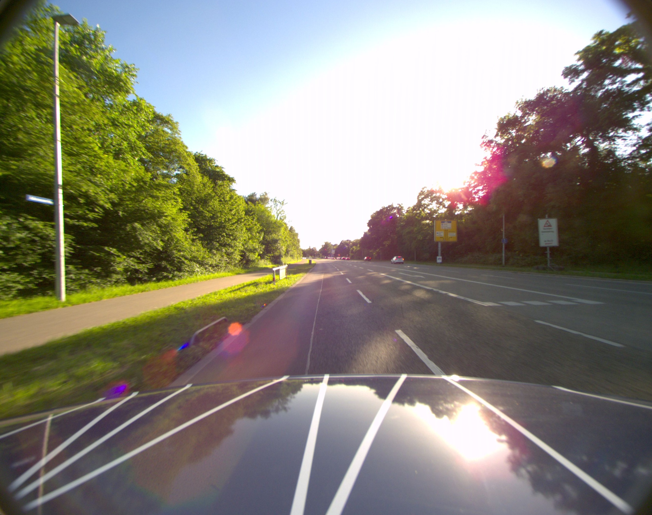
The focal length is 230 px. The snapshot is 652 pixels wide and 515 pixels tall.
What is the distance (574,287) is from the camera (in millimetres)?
10463

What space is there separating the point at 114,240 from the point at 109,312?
4635 mm

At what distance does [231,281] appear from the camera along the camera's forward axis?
15.6m

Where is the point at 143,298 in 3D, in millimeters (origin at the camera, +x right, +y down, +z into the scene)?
(-7322, 1514, 9100)

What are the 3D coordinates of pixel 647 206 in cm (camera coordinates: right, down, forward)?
(2755, -461, 1968)

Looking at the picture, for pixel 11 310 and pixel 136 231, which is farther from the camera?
pixel 136 231

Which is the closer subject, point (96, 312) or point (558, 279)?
point (96, 312)

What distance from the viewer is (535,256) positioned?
2297cm

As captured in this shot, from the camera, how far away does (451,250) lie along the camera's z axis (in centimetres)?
3751

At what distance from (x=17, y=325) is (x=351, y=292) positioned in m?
10.0

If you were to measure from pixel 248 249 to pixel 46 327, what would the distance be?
73.1ft

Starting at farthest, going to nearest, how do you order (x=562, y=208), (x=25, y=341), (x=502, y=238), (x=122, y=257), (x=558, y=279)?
1. (x=502, y=238)
2. (x=562, y=208)
3. (x=558, y=279)
4. (x=122, y=257)
5. (x=25, y=341)

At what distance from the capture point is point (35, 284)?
7365 mm

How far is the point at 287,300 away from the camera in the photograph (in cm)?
906

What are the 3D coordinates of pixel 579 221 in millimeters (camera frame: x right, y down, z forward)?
(21969, -3323, 19935)

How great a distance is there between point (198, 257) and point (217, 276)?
2898mm

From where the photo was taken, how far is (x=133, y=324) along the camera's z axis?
558 centimetres

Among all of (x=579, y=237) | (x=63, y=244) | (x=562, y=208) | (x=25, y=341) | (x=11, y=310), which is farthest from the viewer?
(x=562, y=208)

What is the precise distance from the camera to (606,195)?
18.1 m

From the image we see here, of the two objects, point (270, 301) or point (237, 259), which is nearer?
point (270, 301)

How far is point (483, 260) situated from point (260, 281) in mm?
28261

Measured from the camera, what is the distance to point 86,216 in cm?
854

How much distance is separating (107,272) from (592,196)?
34012 millimetres
